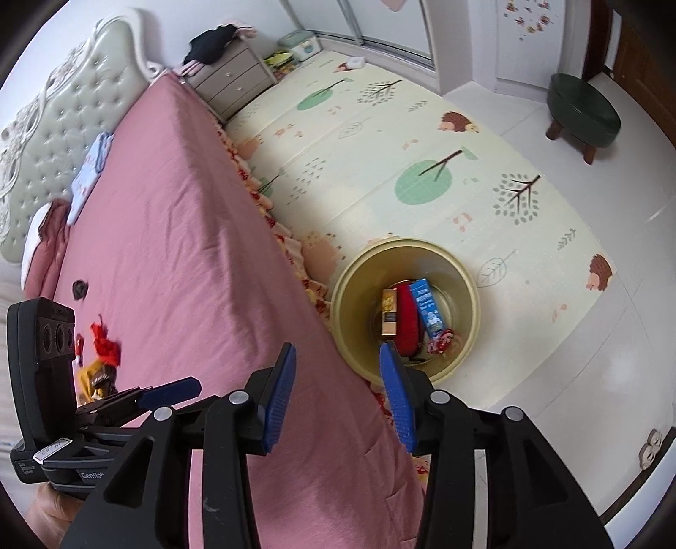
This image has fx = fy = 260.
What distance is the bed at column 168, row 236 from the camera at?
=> 370 mm.
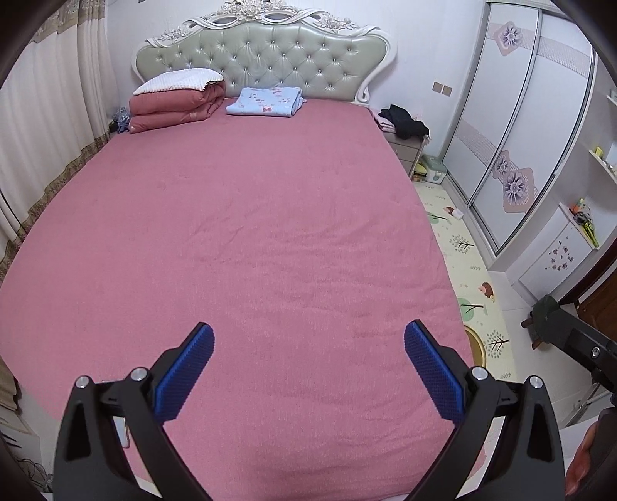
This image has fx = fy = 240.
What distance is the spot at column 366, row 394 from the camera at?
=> 405 mm.
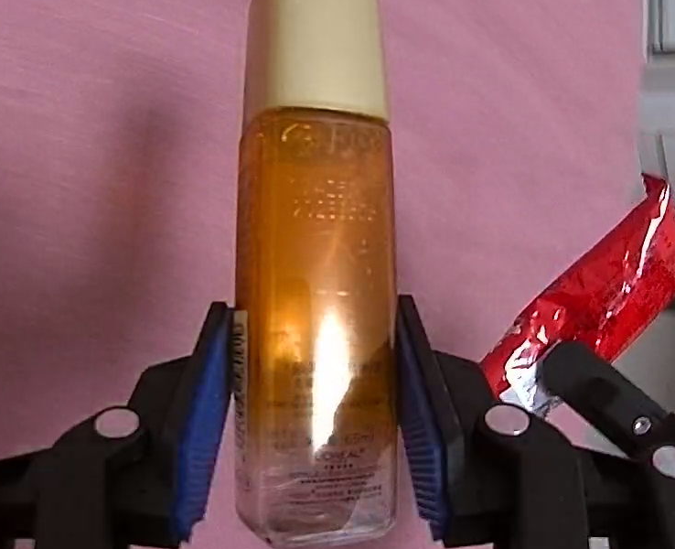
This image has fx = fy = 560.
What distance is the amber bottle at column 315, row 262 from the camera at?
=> 104 mm.
